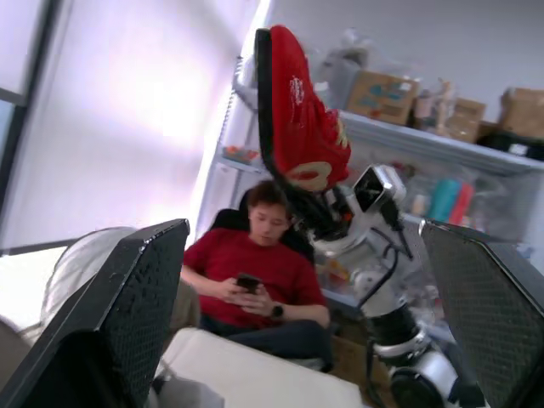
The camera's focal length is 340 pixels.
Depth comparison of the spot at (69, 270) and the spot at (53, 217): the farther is the spot at (53, 217).
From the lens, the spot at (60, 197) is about 106 centimeters away.
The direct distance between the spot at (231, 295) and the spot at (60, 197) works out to 63 centimeters.
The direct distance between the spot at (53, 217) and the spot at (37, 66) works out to 45 centimeters.
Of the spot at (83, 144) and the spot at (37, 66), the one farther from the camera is the spot at (83, 144).
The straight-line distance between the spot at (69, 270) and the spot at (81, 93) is 98 centimeters.
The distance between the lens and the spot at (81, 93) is 105 centimeters.
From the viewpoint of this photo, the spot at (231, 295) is 107 centimeters away.
